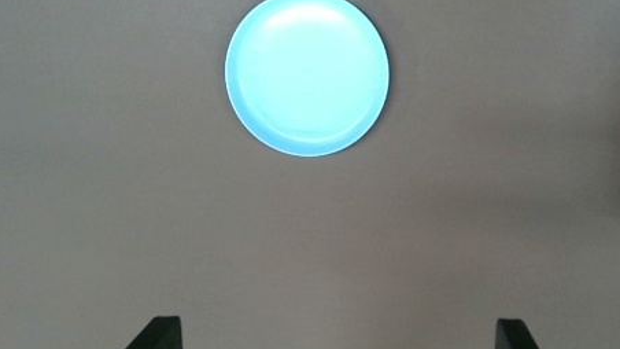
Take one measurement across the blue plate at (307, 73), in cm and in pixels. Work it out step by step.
True size ≈ 18.6 cm
Opposite edges: (225, 74), (390, 74)
Size in the image = 390 - 225 = 165 px
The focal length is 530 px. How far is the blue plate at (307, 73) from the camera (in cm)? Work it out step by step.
Distance from the camera = focal length * true size / size in the image = 530 * 18.6 / 165 = 59.7 cm
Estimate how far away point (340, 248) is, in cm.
65.1
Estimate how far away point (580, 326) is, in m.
0.656
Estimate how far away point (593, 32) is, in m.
0.586
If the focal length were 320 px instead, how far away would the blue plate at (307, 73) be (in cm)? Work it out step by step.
Distance from the camera = focal length * true size / size in the image = 320 * 18.6 / 165 = 36.1 cm
